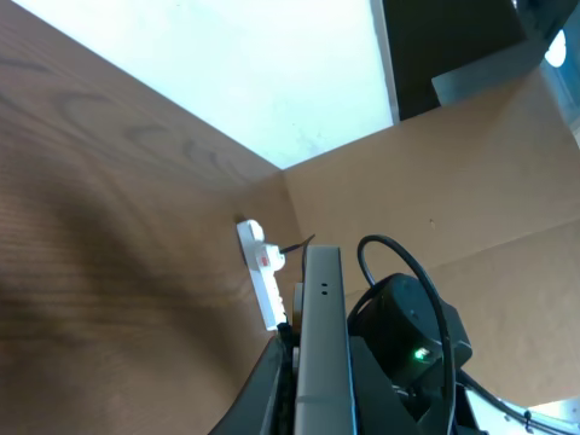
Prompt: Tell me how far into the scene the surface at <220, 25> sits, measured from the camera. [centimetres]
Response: 55.1 centimetres

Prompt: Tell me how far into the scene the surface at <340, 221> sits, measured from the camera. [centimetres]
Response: 113.5 centimetres

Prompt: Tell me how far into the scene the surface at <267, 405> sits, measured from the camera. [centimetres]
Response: 6.2 centimetres

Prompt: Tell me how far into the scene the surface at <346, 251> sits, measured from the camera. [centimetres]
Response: 111.9 centimetres

